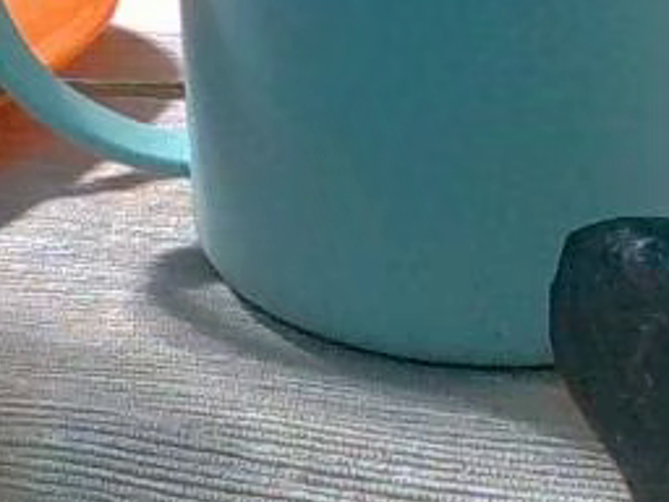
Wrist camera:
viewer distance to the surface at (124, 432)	12 centimetres
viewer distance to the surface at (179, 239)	16 centimetres
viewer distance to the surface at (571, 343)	11 centimetres
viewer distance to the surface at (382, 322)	13 centimetres
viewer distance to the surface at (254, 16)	12 centimetres
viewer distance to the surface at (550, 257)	12 centimetres
